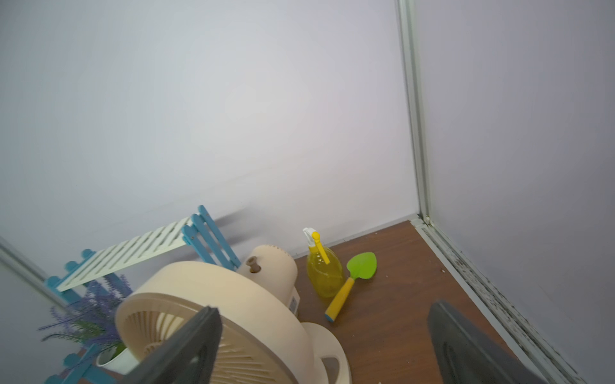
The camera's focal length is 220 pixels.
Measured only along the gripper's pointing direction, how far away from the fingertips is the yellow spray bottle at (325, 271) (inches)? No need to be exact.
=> The yellow spray bottle at (325, 271) is 12 inches ahead.
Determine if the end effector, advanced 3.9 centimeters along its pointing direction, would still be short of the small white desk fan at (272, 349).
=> yep
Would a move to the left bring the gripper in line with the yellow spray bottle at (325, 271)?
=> nope
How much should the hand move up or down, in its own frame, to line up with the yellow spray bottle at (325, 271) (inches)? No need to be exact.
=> The gripper's vertical error to the yellow spray bottle at (325, 271), expressed in its own frame, is 11 inches down.
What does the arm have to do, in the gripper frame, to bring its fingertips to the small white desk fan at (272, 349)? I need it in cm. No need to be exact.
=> Measured from the fingertips in the gripper's frame, the small white desk fan at (272, 349) lies 4 centimeters to the left, 12 centimeters down and 5 centimeters forward.
